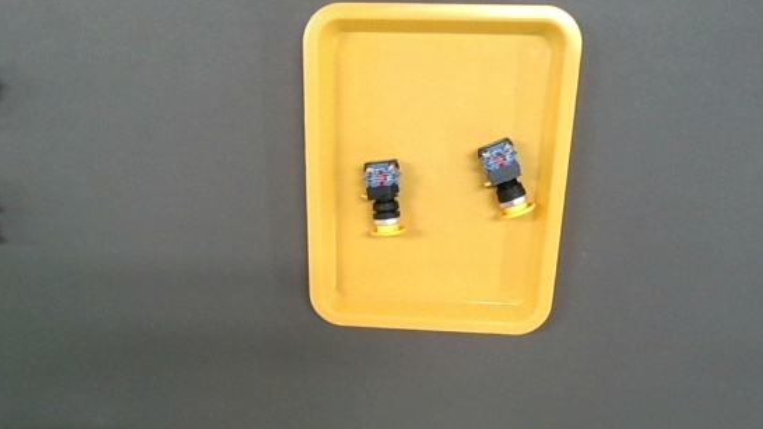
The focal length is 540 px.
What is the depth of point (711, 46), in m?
0.519
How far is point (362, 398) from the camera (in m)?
0.671
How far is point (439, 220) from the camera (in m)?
0.594
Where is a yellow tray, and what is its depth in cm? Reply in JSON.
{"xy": [412, 83], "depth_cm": 55.4}
